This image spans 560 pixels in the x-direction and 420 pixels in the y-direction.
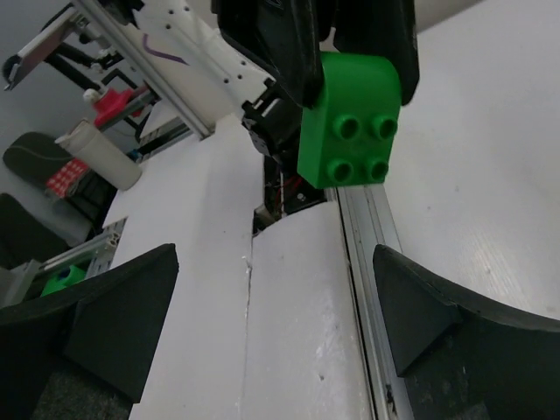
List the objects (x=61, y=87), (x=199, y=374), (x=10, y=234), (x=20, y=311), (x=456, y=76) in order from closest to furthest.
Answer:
1. (x=20, y=311)
2. (x=199, y=374)
3. (x=456, y=76)
4. (x=10, y=234)
5. (x=61, y=87)

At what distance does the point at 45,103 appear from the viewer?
2432 millimetres

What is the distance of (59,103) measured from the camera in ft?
8.039

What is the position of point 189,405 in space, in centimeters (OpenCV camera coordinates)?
(-12.3, 24.7, 42.4)

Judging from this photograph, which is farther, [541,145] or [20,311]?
[541,145]

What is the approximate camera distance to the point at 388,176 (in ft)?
1.574

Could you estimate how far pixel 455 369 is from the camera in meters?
0.075

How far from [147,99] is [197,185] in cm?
71.2

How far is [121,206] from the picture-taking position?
87.6 centimetres

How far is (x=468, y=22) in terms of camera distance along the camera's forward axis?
0.591 m

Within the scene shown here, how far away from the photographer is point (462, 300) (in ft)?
0.276

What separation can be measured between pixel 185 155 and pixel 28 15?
195.9cm

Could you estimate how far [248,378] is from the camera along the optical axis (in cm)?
40.4

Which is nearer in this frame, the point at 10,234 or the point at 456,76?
the point at 456,76

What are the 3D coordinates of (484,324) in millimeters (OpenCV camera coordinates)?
(38, 22, 65)

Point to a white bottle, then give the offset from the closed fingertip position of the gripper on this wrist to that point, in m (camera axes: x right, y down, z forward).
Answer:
(101, 159), offset (-0.445, -0.135, 0.675)

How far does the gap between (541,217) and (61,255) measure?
0.919m

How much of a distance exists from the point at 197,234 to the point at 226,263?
119 mm
